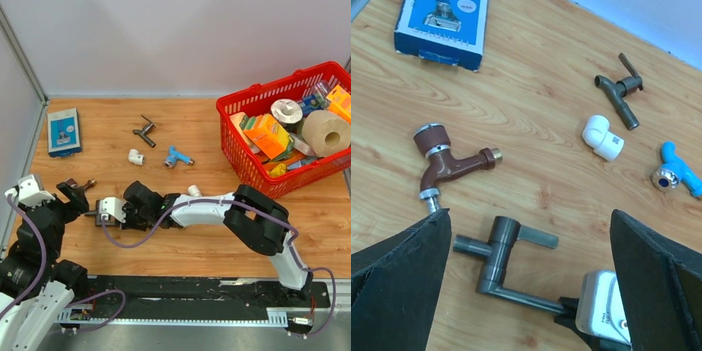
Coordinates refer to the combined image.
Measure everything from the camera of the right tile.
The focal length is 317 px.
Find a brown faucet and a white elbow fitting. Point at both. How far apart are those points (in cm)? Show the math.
Brown faucet: at (445, 165), depth: about 36.1 cm
White elbow fitting: at (602, 136), depth: about 45.0 cm
Gap across the image: about 20.5 cm
Depth gap = 45.0 - 36.1 = 8.9 cm
Straight-line distance = sqrt(gap across the image^2 + depth gap^2) = sqrt(20.5^2 + 8.9^2) = 22.3 cm
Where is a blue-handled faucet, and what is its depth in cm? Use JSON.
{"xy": [678, 170], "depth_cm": 47.4}
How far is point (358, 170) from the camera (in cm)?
35.0
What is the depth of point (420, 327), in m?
0.11
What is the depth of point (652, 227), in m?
0.46
